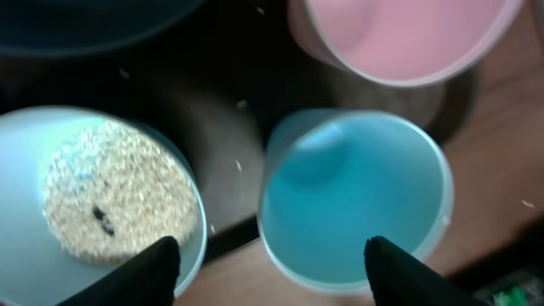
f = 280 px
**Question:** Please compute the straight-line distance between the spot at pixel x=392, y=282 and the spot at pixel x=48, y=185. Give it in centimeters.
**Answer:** 17.9 centimeters

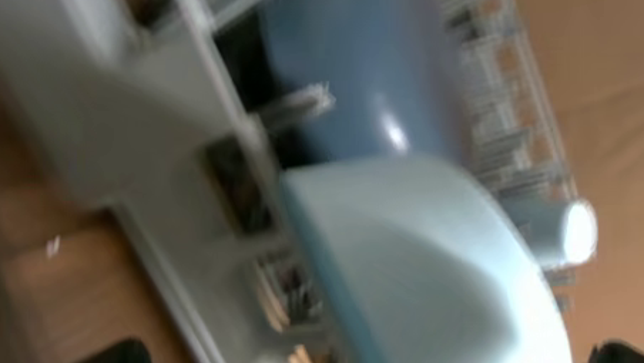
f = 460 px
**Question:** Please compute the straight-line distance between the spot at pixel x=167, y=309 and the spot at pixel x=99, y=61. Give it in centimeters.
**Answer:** 11.2 centimeters

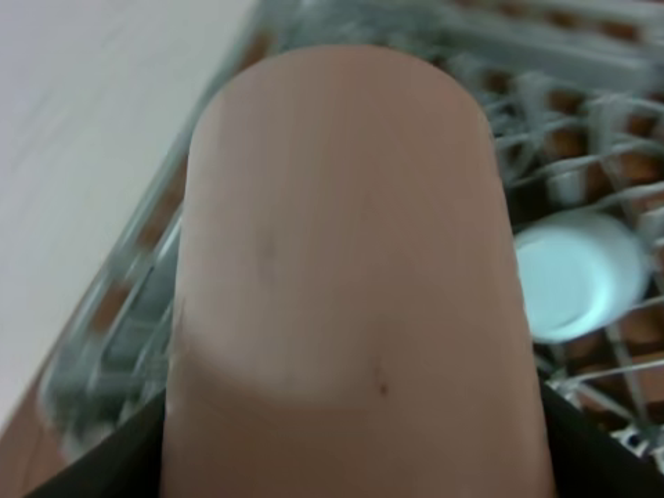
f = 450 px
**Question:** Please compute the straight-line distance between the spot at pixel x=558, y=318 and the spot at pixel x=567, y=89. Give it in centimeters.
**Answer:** 18.8 centimeters

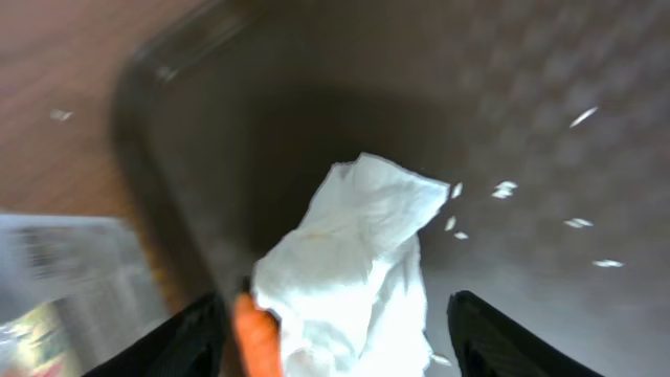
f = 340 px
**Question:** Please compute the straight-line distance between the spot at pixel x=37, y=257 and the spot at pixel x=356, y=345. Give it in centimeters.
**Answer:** 12.9 centimeters

